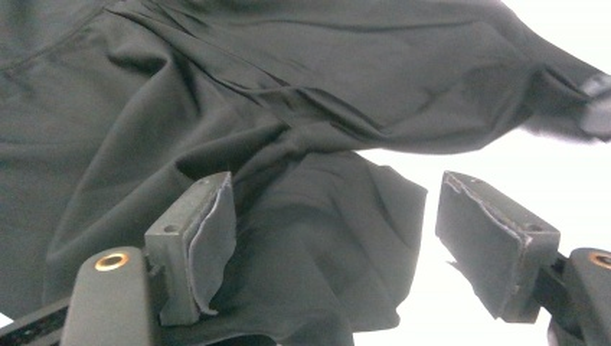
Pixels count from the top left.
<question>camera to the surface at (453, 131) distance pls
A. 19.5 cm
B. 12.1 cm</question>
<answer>A. 19.5 cm</answer>
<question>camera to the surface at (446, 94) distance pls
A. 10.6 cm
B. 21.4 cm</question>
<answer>B. 21.4 cm</answer>
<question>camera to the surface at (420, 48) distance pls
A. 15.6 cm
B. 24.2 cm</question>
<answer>B. 24.2 cm</answer>
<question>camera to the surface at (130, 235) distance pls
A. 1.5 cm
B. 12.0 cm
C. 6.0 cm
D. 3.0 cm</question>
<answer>B. 12.0 cm</answer>
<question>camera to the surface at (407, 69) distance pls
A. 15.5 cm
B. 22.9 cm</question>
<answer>B. 22.9 cm</answer>
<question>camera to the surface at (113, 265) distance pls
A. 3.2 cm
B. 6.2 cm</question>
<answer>B. 6.2 cm</answer>
